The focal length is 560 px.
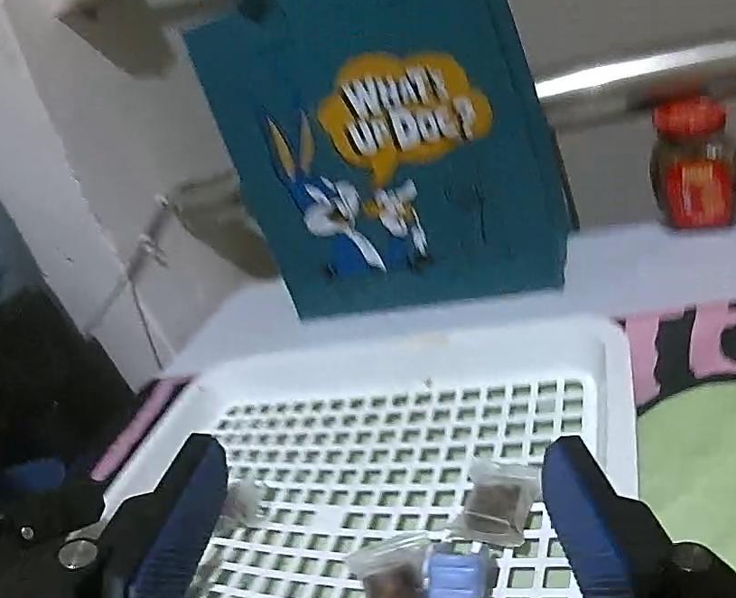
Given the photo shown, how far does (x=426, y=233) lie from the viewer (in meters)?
0.463

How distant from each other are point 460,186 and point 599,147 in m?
0.159

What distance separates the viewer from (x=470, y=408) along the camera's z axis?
0.326 metres

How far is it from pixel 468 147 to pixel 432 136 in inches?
1.19

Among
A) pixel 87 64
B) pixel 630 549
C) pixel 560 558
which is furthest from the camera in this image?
pixel 87 64

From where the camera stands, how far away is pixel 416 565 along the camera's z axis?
219 millimetres

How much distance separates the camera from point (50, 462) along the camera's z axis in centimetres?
26.2

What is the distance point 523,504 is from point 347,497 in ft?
0.356

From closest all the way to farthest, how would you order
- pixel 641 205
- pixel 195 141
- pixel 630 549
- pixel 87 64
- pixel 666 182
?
pixel 630 549, pixel 666 182, pixel 641 205, pixel 87 64, pixel 195 141

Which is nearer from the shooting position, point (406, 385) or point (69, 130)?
point (406, 385)

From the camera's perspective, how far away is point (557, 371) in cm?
31.9

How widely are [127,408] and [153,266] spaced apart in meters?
0.175

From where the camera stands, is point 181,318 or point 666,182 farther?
point 181,318

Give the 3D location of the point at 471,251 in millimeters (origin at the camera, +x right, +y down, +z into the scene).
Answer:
(85, -39, 451)

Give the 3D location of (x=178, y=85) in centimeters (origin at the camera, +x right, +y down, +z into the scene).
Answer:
(-25.1, -28.0, 66.4)

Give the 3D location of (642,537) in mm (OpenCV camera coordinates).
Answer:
(47, 41, 81)

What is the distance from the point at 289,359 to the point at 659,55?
408 mm

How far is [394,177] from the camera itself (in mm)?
452

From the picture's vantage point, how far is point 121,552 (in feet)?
0.260

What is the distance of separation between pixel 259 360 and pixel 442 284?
168mm

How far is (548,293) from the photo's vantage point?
42.8cm

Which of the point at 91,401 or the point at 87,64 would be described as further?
the point at 91,401

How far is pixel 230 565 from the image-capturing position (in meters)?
0.278
